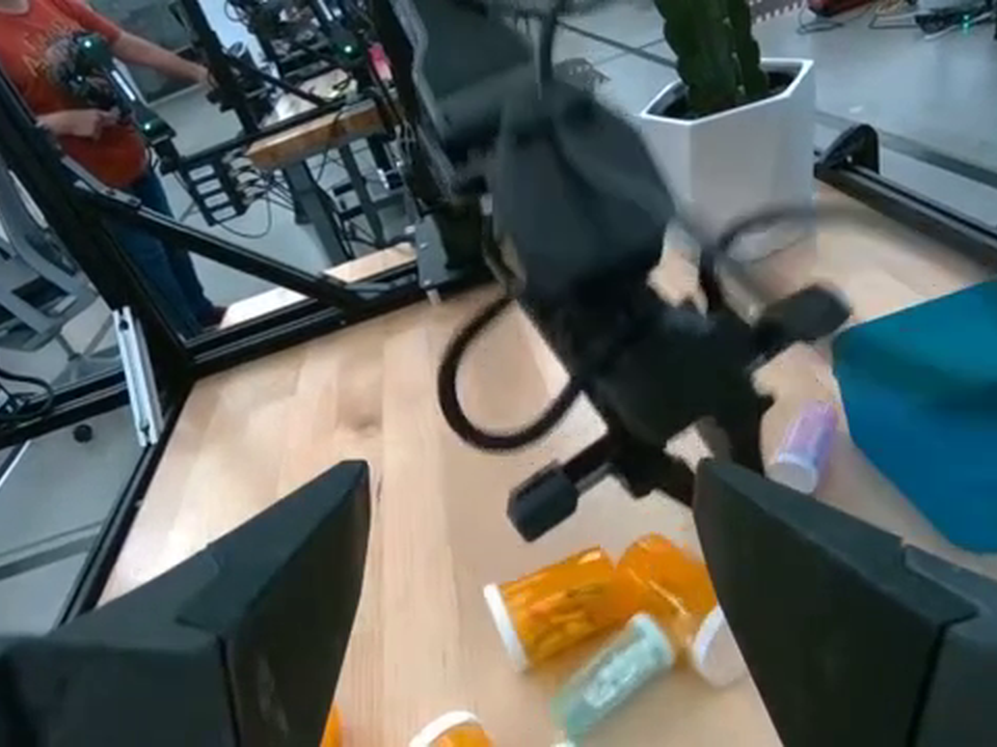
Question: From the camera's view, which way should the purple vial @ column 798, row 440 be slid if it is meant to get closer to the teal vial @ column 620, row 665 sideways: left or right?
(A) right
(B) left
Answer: B

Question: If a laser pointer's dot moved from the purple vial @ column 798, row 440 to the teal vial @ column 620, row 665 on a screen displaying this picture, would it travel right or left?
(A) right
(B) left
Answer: B

